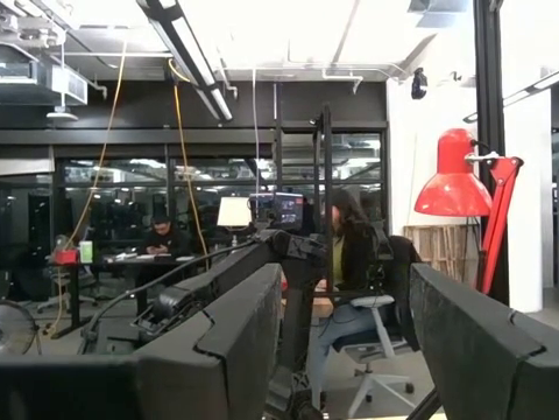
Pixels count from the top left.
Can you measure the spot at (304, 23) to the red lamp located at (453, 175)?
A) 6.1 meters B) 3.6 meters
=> B
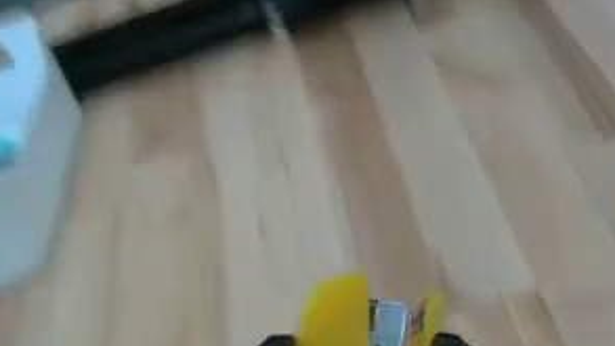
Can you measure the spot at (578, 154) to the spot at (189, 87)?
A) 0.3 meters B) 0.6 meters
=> A
